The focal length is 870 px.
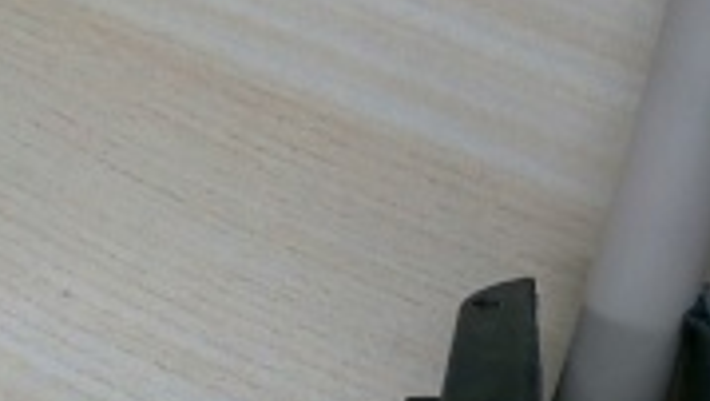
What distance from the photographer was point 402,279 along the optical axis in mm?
123

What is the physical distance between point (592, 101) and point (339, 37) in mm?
38

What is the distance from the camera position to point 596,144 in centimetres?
11.6

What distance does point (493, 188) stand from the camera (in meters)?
0.120

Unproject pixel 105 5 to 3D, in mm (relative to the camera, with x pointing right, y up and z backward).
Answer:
(-36, 28, -142)

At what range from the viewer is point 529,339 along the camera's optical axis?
0.269ft

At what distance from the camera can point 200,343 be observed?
132mm

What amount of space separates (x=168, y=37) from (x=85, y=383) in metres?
0.053

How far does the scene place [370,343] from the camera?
4.87 inches

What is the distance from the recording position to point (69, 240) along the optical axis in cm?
14.0

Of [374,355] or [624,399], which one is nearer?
[624,399]

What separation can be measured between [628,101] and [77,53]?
0.082 metres

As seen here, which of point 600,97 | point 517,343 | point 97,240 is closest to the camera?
point 517,343

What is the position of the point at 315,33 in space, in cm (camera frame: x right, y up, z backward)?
(-0.5, 2.4, -13.1)

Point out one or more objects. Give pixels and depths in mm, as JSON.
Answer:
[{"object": "grey handle", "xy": [672, 184], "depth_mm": 85}]

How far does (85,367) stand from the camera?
0.451 feet
